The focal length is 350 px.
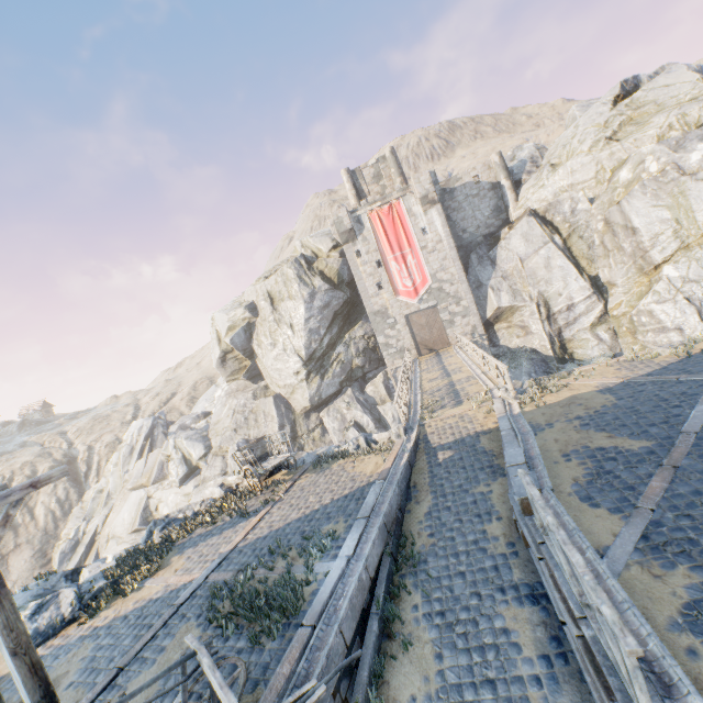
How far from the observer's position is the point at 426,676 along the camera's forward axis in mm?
6070

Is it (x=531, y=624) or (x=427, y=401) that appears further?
(x=427, y=401)

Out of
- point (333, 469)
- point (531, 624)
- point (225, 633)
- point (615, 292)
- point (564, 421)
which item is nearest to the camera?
point (531, 624)

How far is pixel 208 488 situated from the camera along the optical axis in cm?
1484

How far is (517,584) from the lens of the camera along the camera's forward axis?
6.89 metres

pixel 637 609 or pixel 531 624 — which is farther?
pixel 531 624

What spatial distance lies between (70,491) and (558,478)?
170ft

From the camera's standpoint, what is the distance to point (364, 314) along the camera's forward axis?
34.0 meters

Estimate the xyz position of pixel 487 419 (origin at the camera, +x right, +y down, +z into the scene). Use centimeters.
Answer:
(489, 243, 1266)

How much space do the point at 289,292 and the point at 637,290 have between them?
2730 centimetres

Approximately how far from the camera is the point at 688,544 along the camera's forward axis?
5.06m

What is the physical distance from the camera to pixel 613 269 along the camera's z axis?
970 inches

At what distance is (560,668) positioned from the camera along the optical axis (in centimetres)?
548

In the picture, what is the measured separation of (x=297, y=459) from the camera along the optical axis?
15172 mm

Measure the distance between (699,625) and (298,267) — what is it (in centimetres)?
3351

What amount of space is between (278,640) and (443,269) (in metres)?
28.7

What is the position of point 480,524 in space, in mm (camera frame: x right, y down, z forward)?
(3138, 4207, 8547)

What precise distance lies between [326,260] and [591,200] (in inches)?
877

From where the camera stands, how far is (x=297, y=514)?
10.5 meters

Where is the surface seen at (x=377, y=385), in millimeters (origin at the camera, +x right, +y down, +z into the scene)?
(2462, 3196, 33531)

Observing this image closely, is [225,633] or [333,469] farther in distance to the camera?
[333,469]

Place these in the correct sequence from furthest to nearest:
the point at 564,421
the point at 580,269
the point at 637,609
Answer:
the point at 580,269 → the point at 564,421 → the point at 637,609

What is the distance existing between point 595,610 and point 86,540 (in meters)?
44.0
